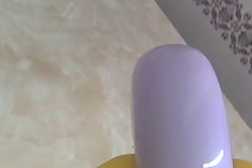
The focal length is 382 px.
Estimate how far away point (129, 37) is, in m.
0.544
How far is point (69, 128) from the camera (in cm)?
34.9
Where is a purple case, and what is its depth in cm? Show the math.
Pixel: (179, 129)
Edges: (134, 154), (231, 143)
Size in the image = sqrt((231 - 134)**2 + (154 - 143)**2) = 98 px
Actual size ~ 2.0 cm
Distance = focal length * actual size / size in the image = 382 * 2.0 / 98 = 7.8 cm
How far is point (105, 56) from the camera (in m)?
0.469
